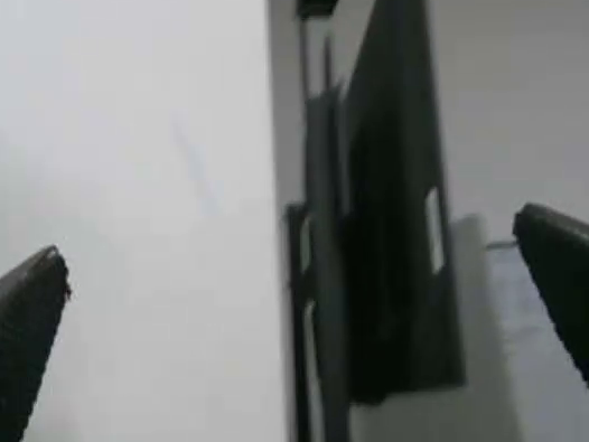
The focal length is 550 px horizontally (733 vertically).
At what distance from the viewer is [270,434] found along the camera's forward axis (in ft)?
2.292

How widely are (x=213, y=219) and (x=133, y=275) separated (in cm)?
12.2

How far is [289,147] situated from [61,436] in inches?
89.39

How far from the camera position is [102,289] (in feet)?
2.316

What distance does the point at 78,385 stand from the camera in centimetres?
68.1

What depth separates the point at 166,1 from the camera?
2.617 feet

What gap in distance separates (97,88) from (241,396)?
383 mm

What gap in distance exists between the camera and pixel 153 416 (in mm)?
686

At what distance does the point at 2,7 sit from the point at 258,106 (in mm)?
402

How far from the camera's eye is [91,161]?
29.03 inches

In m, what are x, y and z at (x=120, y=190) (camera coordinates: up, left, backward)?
(0.032, 0.242, -0.735)

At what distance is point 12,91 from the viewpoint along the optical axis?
0.743 metres

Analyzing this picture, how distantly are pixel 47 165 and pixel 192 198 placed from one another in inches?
8.10

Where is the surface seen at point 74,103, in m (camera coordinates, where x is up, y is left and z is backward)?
(0.127, 0.316, -0.750)

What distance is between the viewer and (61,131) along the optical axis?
2.429 feet

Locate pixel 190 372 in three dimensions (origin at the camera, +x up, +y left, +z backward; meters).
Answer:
(-0.147, 0.135, -0.703)

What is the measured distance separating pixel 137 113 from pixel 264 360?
12.45 inches

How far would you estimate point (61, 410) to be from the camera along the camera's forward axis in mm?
671
